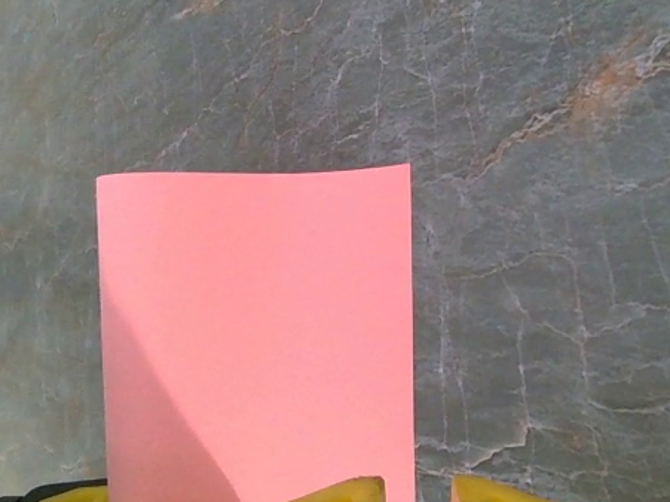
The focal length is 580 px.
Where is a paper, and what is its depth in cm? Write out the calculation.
Location: (257, 290)
Edges: (106, 413), (412, 405)
Size in pixels = sqrt((412 - 106)^2 + (413 - 405)^2) = 306 px
Actual size ≈ 8.2 cm
Depth = focal length * actual size / size in pixels = 580 * 8.2 / 306 = 15.5 cm
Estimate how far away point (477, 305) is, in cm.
13.5
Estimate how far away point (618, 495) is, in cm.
11.3
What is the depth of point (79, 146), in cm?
28.2
